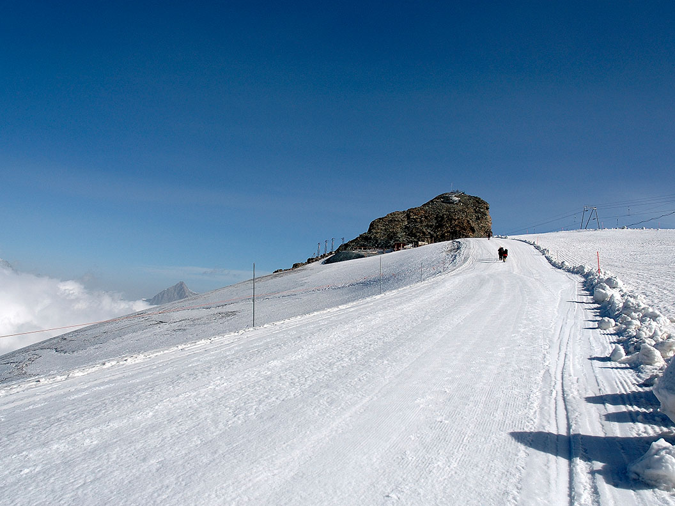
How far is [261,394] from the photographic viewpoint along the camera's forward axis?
5411mm

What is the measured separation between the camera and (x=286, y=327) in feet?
33.5

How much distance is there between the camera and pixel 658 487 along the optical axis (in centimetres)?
329

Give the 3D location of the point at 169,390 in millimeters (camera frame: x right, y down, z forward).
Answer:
(-2206, 1812, 5563)

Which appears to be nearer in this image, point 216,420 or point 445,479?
point 445,479

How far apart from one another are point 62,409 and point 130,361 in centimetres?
227

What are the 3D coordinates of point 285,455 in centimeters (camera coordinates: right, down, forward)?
(-47, 181, 380)

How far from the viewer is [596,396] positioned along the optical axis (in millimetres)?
5426

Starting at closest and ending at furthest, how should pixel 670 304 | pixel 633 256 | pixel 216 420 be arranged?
pixel 216 420 < pixel 670 304 < pixel 633 256

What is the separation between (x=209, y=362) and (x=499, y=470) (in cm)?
482

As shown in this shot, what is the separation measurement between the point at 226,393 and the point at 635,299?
42.5 feet

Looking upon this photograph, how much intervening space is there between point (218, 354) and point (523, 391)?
4960 millimetres

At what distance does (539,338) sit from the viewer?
883 centimetres

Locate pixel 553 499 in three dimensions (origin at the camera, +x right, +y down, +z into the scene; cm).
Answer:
(162, 186, 323)

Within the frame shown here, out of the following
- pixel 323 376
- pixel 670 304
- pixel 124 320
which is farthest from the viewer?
pixel 124 320

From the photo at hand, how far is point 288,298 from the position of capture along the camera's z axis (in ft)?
79.6

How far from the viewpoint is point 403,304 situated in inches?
543

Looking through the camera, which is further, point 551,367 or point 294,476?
point 551,367

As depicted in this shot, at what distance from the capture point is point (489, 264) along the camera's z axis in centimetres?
3144

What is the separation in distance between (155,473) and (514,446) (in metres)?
3.23

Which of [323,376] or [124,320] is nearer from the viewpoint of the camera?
[323,376]

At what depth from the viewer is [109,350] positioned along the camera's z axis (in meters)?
14.5

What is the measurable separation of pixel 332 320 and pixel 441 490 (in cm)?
775
